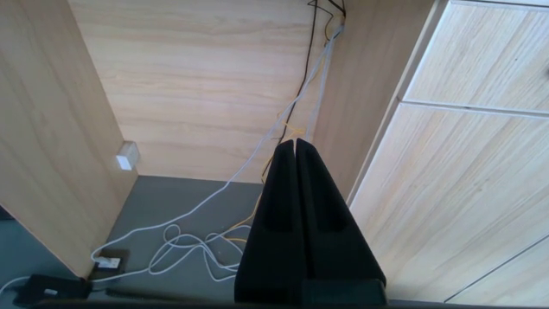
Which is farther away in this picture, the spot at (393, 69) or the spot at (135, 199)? spot at (135, 199)
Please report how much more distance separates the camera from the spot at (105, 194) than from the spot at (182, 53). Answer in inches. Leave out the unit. 6.4
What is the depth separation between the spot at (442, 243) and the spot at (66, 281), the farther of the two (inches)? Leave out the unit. 11.1
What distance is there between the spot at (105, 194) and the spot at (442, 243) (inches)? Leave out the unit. 41.9
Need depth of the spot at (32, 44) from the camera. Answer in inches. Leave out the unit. 27.7
